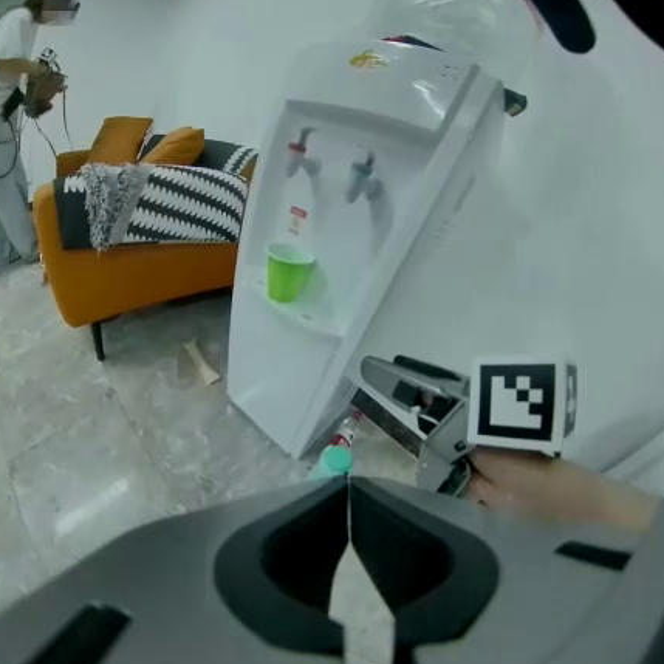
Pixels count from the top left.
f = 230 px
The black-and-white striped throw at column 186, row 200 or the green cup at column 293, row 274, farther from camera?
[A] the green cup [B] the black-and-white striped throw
B
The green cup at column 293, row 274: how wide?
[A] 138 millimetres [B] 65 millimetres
B
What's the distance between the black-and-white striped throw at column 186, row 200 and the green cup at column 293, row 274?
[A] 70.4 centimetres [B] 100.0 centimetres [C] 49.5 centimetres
C
